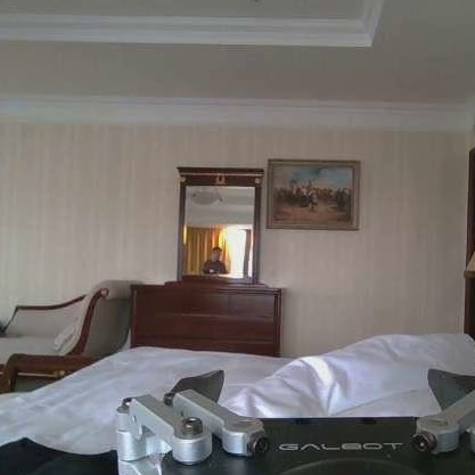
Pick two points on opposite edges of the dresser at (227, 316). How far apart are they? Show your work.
Actual size ≈ 115.4 cm
Opposite edges: (132, 310), (281, 320)
Size in pixels = √((281 - 132)² + (320 - 310)²) = 149 px
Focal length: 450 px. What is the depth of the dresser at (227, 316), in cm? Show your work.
Distance = focal length × actual size / size in pixels = 450 × 115.4 / 149 = 348.5 cm
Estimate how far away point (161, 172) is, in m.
3.919
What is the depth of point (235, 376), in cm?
148.3
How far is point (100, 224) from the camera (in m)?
3.922
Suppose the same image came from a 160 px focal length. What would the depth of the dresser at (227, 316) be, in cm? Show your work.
Distance = focal length × actual size / size in pixels = 160 × 115.4 / 149 = 123.9 cm
